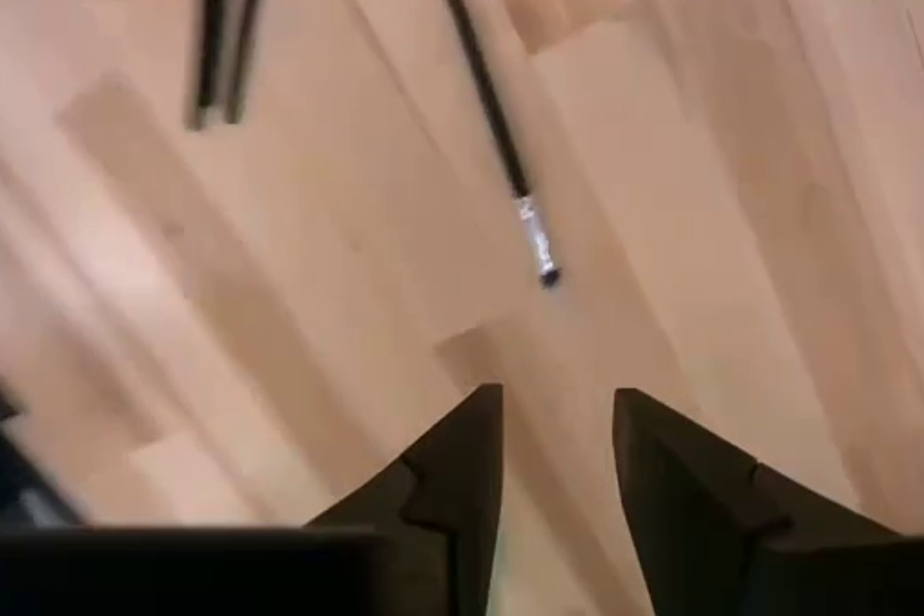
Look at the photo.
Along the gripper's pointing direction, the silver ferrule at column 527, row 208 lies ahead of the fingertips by 125 millimeters.
